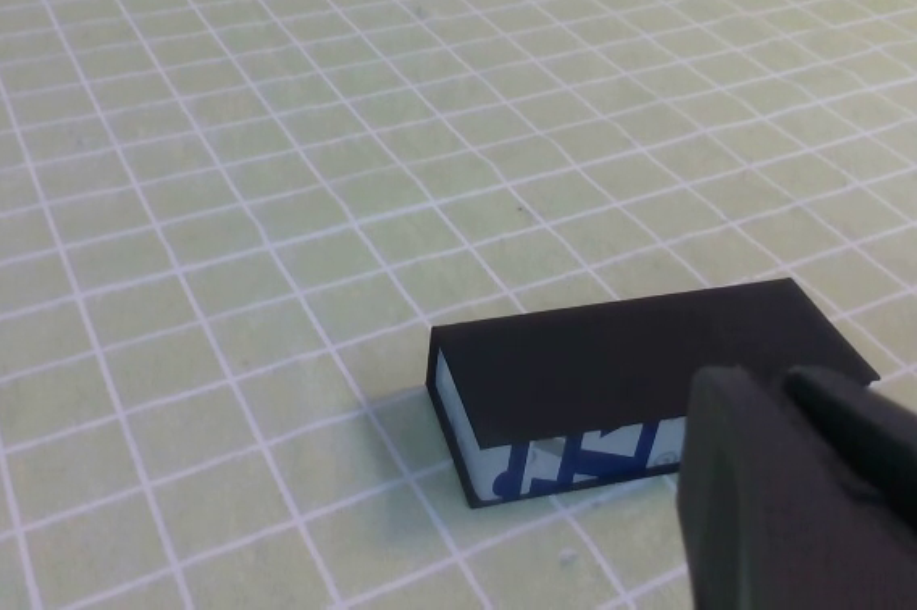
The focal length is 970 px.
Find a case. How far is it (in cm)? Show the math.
Pixel: (641, 386)
Edge pixels: (437, 420), (850, 345)
Size in pixels = √((850 − 437)² + (420 − 345)²) = 420 px
Real size ≈ 17.1 cm
Distance = focal length × real size / size in pixels = 970 × 17.1 / 420 = 39.5 cm
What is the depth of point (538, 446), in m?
0.371
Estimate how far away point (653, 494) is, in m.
0.391
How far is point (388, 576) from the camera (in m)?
0.360
